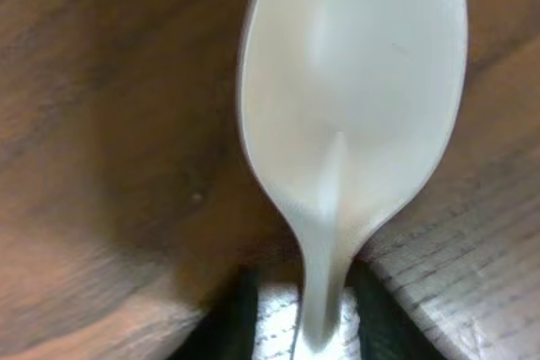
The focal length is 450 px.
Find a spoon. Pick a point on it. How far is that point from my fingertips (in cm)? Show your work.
Where the fingertips would meet: at (298, 300), depth ~ 9.5 cm
Spoon: at (353, 61), depth ~ 8.2 cm
Ahead = object depth - fingertip depth = 8.2 - 9.5 = -1.3 cm
Right of the fingertips ~ 1.0 cm
Down from the fingertips ~ -4.8 cm
Total distance = sqrt(ahead**2 + right**2 + down**2) = sqrt((-1.3)**2 + 1.0**2 + (-4.8)**2) = 5.1 cm
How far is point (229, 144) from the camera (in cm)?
9.1
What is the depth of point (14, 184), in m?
0.094
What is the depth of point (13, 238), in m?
0.096
